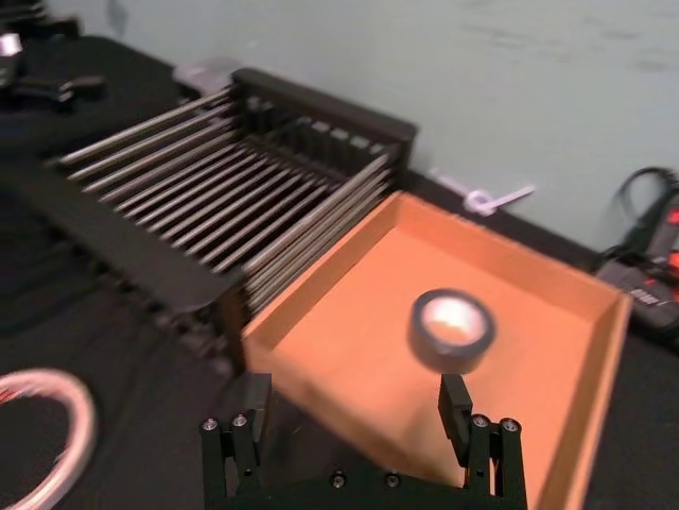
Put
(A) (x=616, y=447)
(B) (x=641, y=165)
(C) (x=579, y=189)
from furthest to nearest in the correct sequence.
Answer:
1. (C) (x=579, y=189)
2. (B) (x=641, y=165)
3. (A) (x=616, y=447)

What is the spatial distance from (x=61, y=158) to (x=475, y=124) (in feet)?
1.199

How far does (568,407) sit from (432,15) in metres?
0.348

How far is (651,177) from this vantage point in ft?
1.100

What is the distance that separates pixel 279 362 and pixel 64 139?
43.2 cm

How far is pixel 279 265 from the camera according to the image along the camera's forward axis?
273mm

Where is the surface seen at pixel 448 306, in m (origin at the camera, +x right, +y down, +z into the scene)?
(0.079, 0.034, 0.312)

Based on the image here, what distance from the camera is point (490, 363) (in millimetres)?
300

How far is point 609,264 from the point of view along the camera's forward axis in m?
0.321

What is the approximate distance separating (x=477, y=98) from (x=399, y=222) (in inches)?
5.51

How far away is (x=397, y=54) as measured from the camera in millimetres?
427

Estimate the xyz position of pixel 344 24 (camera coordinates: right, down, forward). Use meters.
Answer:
(0.002, -0.256, 0.450)

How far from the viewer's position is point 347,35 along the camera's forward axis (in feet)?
1.489

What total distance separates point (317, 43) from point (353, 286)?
311 millimetres

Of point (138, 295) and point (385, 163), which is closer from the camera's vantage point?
point (138, 295)

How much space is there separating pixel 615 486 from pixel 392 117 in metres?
0.320

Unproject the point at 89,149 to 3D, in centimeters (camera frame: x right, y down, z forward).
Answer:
(-20.6, -9.1, 33.8)

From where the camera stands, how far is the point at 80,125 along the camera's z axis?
51.8 cm

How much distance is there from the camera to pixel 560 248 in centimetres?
39.7

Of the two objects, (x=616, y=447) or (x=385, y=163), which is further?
(x=385, y=163)

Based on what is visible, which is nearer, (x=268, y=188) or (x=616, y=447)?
(x=616, y=447)

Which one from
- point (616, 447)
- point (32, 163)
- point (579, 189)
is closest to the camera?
point (616, 447)

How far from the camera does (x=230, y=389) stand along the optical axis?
0.901 ft
